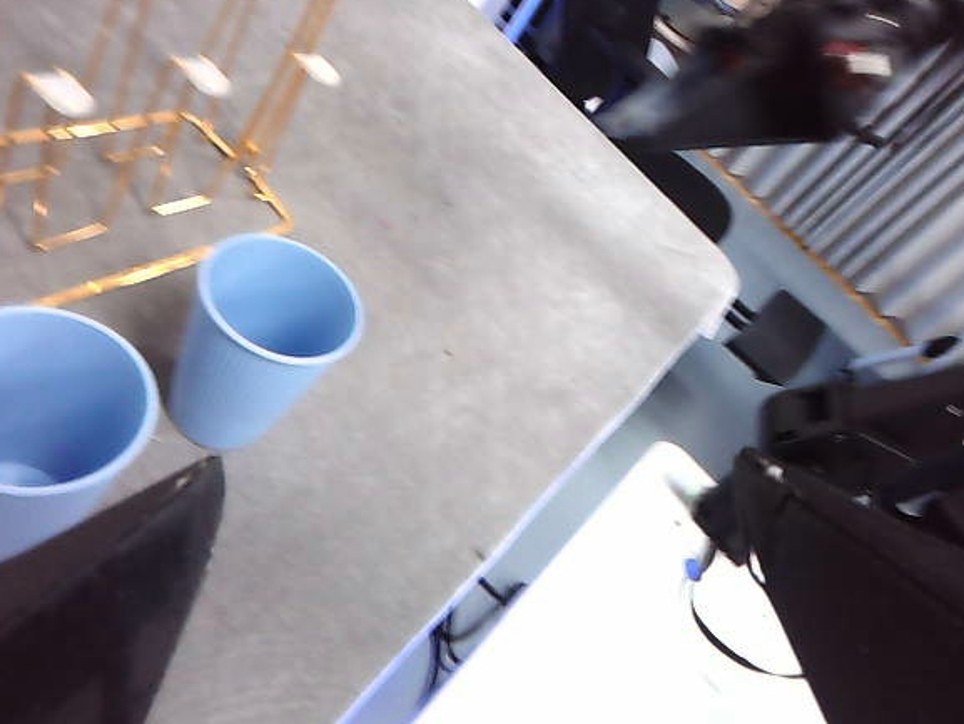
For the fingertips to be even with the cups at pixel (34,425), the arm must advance twenty centimetres.
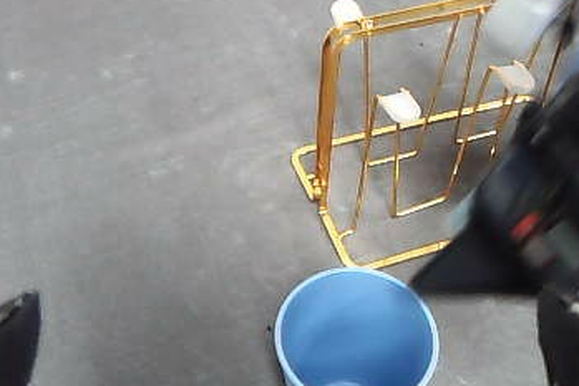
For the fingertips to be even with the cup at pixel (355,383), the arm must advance twenty-eight centimetres.
